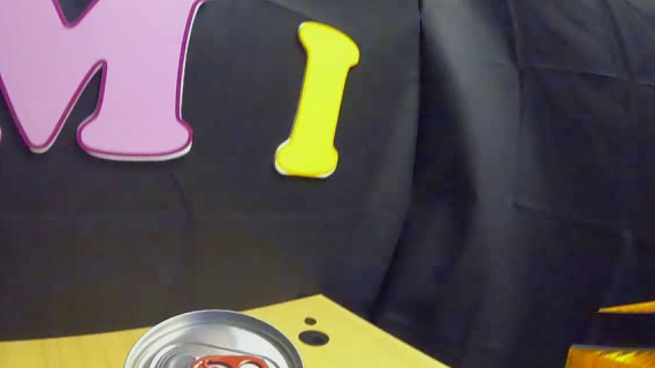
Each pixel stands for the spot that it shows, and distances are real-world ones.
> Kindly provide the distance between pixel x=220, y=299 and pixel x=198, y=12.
about 0.526 metres
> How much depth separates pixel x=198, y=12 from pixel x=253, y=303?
about 0.240 metres
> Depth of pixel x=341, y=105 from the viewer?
about 0.647 metres
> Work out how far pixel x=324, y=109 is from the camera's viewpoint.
about 0.620 metres
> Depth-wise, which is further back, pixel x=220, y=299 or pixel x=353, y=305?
pixel x=353, y=305
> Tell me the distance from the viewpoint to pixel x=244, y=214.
about 0.568 metres
